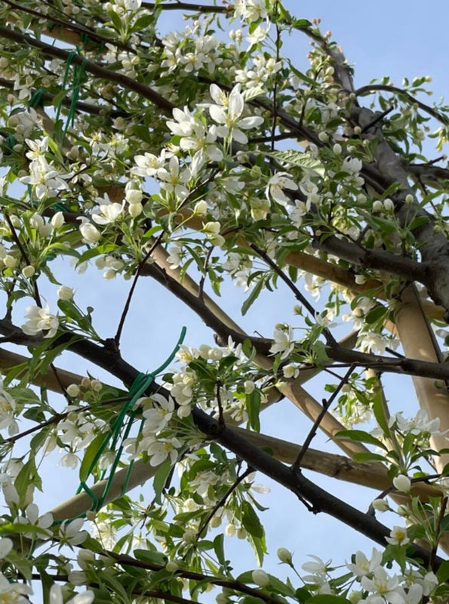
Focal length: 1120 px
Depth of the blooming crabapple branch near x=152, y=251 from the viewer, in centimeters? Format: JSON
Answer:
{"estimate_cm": 73.9}
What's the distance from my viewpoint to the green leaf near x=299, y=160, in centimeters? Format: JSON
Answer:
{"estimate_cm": 81.4}
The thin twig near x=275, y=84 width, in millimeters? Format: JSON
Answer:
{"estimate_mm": 3}
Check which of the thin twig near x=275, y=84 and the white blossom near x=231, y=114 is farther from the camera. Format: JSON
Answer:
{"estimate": "thin twig"}
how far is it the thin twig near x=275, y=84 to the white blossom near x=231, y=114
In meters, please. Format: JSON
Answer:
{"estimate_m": 0.321}
